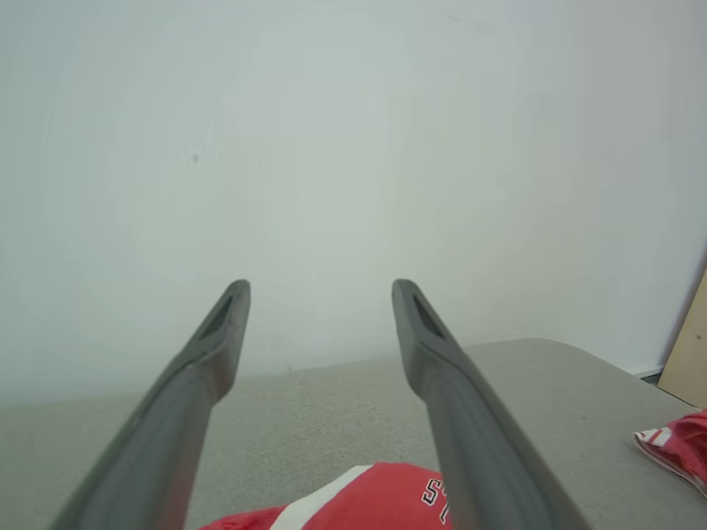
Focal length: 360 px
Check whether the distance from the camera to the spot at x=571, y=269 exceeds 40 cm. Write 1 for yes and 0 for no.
1
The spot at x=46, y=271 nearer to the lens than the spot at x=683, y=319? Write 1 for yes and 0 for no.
1
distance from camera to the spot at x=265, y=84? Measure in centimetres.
Its depth is about 45.9 cm.
